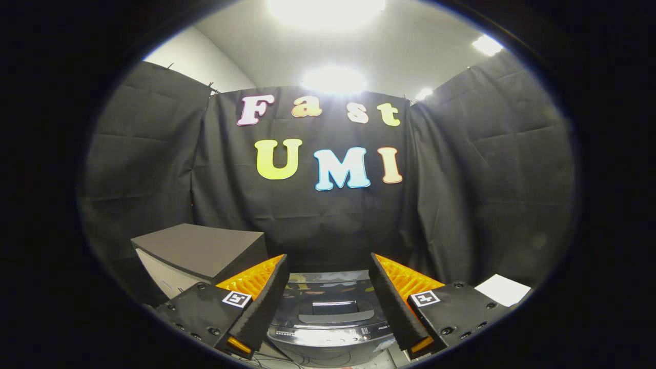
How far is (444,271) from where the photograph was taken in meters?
0.712

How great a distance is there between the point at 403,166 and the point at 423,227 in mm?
534

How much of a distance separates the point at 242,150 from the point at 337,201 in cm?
78.9

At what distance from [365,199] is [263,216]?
2.306 feet

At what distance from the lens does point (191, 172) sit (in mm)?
877

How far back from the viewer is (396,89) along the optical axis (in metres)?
2.309

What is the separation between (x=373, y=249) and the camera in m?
1.102

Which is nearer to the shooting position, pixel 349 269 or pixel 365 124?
pixel 349 269

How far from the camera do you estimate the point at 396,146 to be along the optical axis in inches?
46.61

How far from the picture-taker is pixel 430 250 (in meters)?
0.828

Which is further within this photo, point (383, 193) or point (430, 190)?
point (383, 193)

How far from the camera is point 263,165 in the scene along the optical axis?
42.18 inches

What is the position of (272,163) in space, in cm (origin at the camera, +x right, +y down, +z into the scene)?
(-41.1, -22.5, 108.3)

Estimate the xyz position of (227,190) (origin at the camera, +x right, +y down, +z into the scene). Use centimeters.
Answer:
(-72.1, -0.8, 99.9)

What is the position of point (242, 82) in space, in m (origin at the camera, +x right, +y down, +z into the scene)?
(-1.427, -1.979, 1.801)

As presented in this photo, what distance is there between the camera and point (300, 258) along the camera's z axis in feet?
3.417

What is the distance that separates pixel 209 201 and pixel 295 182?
0.641 meters

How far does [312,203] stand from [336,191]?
0.179m

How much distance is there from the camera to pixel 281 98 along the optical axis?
113.7cm

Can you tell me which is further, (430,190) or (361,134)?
(361,134)

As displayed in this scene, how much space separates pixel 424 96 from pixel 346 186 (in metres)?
1.132
